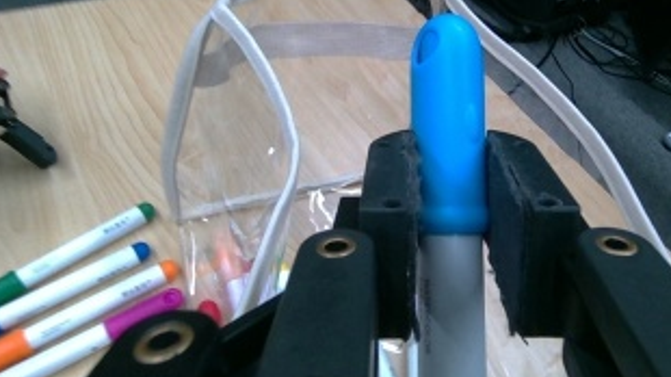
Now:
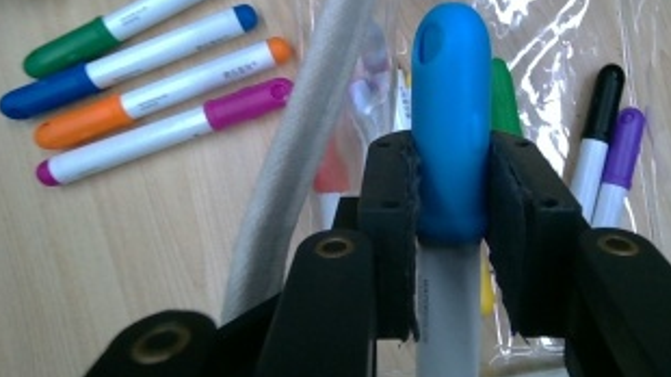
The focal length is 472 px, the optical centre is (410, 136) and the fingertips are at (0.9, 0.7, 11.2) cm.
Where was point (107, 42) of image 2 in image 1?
[15, 289]
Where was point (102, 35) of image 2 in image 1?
[12, 284]
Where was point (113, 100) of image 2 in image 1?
[16, 334]
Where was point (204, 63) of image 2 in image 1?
[103, 291]
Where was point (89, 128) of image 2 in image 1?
out of view
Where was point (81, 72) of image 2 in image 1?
out of view
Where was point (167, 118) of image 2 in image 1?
[67, 340]
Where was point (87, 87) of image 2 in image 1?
out of view
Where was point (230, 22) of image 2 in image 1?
[128, 255]
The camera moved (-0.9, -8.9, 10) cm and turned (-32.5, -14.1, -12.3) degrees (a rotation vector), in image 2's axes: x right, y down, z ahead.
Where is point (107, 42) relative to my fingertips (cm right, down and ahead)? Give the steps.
Match in image 1: (15, 289)
Lens distortion: small
With the camera's turn undone = (15, 289) rotated by (32.5, 14.1, 12.3) degrees = (182, -54)
Parallax in y = -54 - 42 = -96 px
Pixels from centre = -54 - 136 = -190 px
Depth = (focal length * move down - pixels from centre * move ahead) / parallax = (472 * (-8.9) - (-190) * 10) / (-96) = (-4200.8 - (-1900)) / (-96) = -2300.8 / (-96) = 24.0 cm
Right of the camera: about -15.6 cm
Down from the camera: about -4.8 cm
Offset = (right, down, depth) - fingertips = (-15.6, -4.8, 24.0) - (0.9, 0.7, 11.2) = (-16.5, -5.5, 12.8) cm
Would closing now pinch that exact spot? no
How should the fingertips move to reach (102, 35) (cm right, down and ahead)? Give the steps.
Match in image 1: (12, 284)
Lens distortion: small
With the camera's turn undone = (12, 284) rotated by (32.5, 14.1, 12.3) degrees = (179, -60)
Parallax in y = -60 - 35 = -95 px
Pixels from centre = -60 - 136 = -196 px
Depth = (focal length * move down - pixels from centre * move ahead) / parallax = (472 * (-8.9) - (-196) * 10) / (-95) = (-4200.8 - (-1960)) / (-95) = -2240.8 / (-95) = 23.6 cm
Right of the camera = (x - centre x) * depth / focal length = (102 - 410) * 23.6 / 472 = -15.4 cm
Down from the camera = (y - centre y) * depth / focal length = (35 - 136) * 23.6 / 472 = -5.1 cm
Offset = (right, down, depth) - fingertips = (-15.4, -5.1, 23.6) - (0.9, 0.7, 11.2) = (-16.3, -5.8, 12.4) cm
Would closing now pinch that exact spot? no
